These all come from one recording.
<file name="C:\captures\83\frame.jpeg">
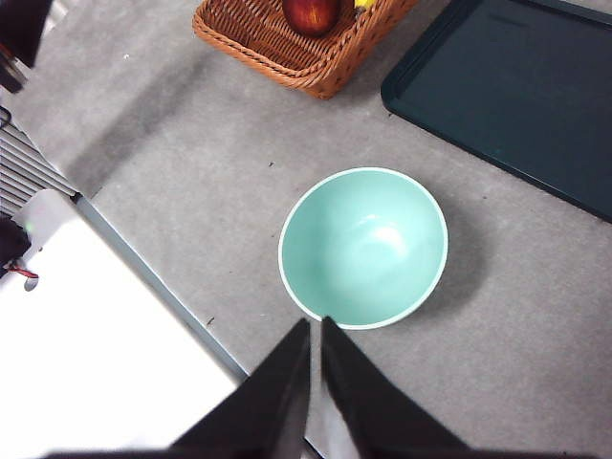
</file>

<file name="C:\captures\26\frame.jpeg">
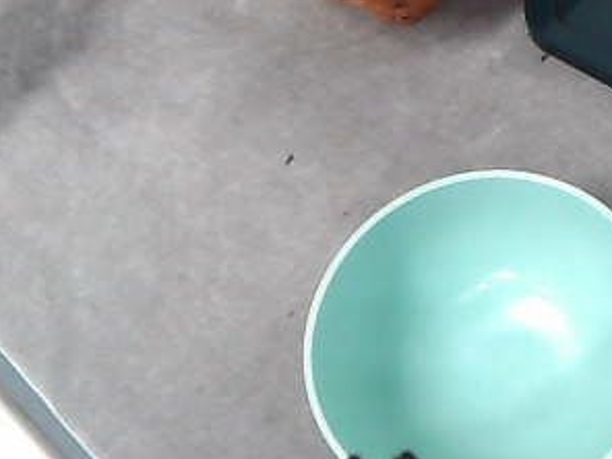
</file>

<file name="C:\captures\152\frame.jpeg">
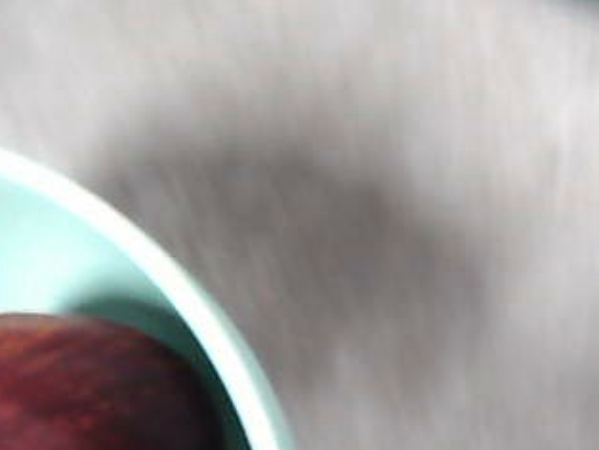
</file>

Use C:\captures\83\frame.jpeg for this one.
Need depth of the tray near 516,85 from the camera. The depth is 36.6cm.
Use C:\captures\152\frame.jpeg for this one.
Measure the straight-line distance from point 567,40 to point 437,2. Somewhere around 2.5cm.
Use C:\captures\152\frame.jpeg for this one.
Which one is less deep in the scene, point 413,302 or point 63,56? Should be point 413,302.
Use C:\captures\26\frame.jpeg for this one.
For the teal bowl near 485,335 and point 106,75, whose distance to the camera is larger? Point 106,75, it's more distant.
